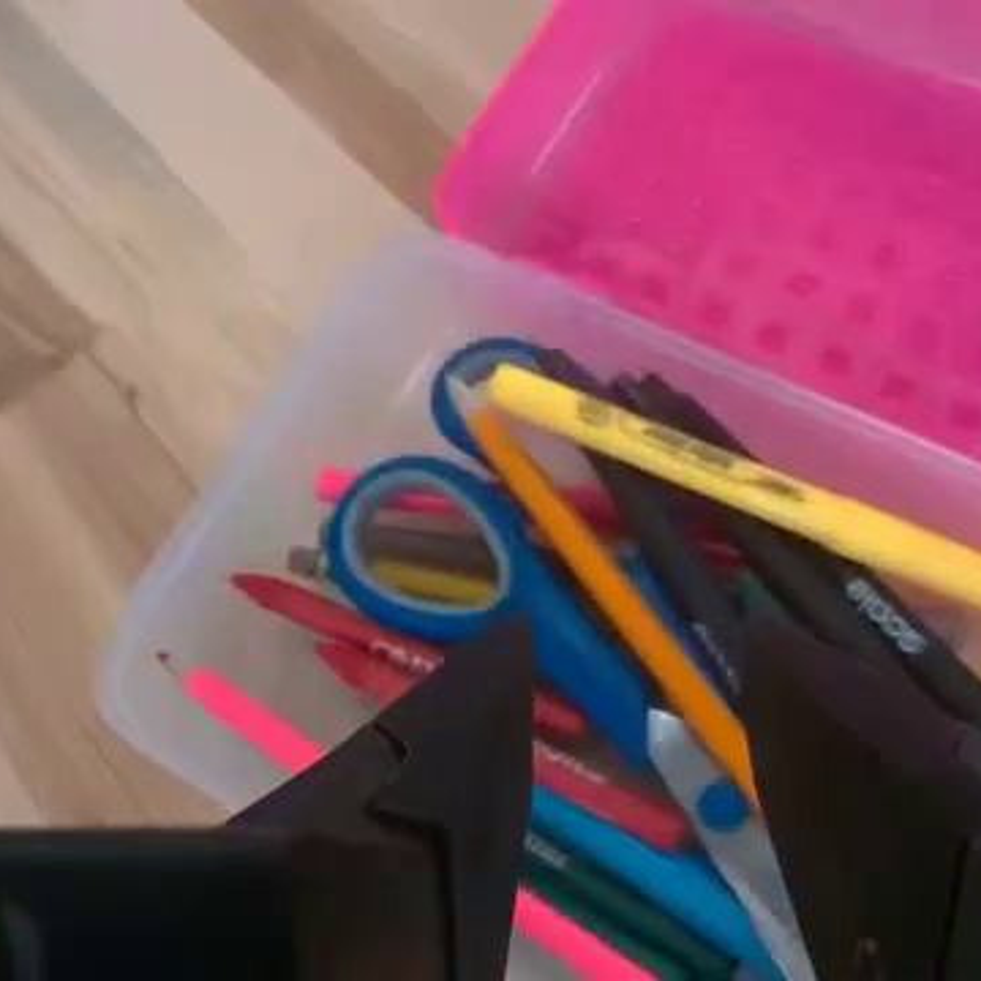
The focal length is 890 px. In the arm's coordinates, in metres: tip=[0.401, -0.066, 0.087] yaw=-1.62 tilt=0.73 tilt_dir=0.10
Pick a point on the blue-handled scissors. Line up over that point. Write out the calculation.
Blue-handled scissors: pixel (418, 519)
Going straight down, the gripper lands at: (658, 723)
Error right in the image: about -0.054 m
Error up in the image: about 0.047 m
Image right, in the arm's axes = (cos(yaw), sin(yaw)) = (cos(-1.62), sin(-1.62)) = (-0.049, -0.999)
Image up, in the arm's axes = (-sin(yaw), cos(yaw)) = (0.999, -0.049)
Move = error right * image right + error up * image up = -0.054 * (-0.049, -0.999) + 0.047 * (0.999, -0.049) = (0.050, 0.052) m
Target = tip + move = (0.401, -0.066) + (0.050, 0.052) = (0.451, -0.014) m
Length of the move = sqrt(0.050^2 + 0.052^2) = 0.072 m
Lined up already (within 0.02 m)? 0.072 >= 0.02, so no
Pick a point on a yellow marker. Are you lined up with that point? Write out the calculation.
Yellow marker: pixel (775, 491)
Going straight down, the gripper lands at: (658, 723)
Error right in the image: about 0.025 m
Error up in the image: about 0.042 m
Image right, in the arm's axes = (cos(yaw), sin(yaw)) = (cos(-1.62), sin(-1.62)) = (-0.049, -0.999)
Image up, in the arm's axes = (-sin(yaw), cos(yaw)) = (0.999, -0.049)
Move = error right * image right + error up * image up = 0.025 * (-0.049, -0.999) + 0.042 * (0.999, -0.049) = (0.041, -0.027) m
Target = tip + move = (0.401, -0.066) + (0.041, -0.027) = (0.442, -0.093) m
Length of the move = sqrt(0.041^2 + (-0.027)^2) = 0.049 m
Lined up (within 0.02 m)? 0.049 >= 0.02, so no
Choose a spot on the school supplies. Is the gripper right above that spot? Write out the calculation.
School supplies: pixel (625, 598)
Going straight down, the gripper lands at: (658, 723)
Error right in the image: about -0.005 m
Error up in the image: about 0.024 m
Image right, in the arm's axes = (cos(yaw), sin(yaw)) = (cos(-1.62), sin(-1.62)) = (-0.049, -0.999)
Image up, in the arm's axes = (-sin(yaw), cos(yaw)) = (0.999, -0.049)
Move = error right * image right + error up * image up = -0.005 * (-0.049, -0.999) + 0.024 * (0.999, -0.049) = (0.024, 0.004) m
Target = tip + move = (0.401, -0.066) + (0.024, 0.004) = (0.425, -0.062) m
Length of the move = sqrt(0.024^2 + 0.004^2) = 0.024 m
Lined up (within 0.02 m)? 0.024 >= 0.02, so no
